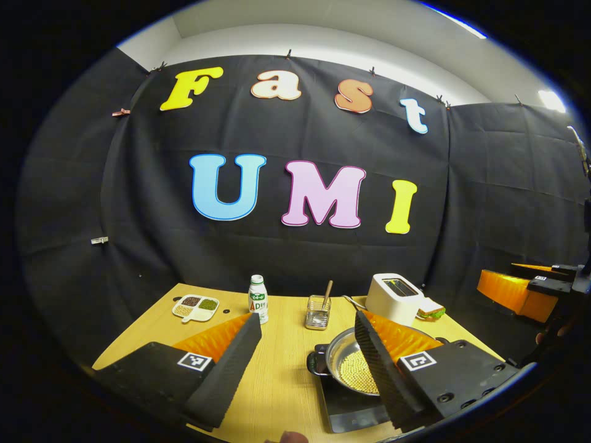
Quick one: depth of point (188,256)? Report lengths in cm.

80.0 centimeters

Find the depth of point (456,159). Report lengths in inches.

32.5 inches

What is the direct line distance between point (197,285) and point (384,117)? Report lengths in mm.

1325 millimeters

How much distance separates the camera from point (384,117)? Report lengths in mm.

809 millimeters

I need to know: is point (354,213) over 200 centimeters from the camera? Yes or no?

no

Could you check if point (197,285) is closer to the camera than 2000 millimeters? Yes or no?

yes

